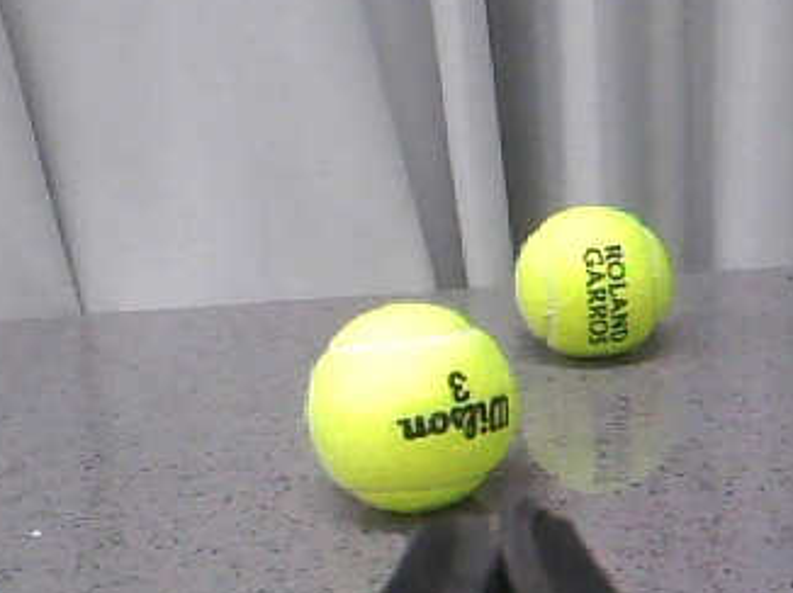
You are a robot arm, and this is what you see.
[request] I need the width of the Wilson tennis ball at <409, 397>. Tell me briefly.
[reply] Maybe 2.6 inches.
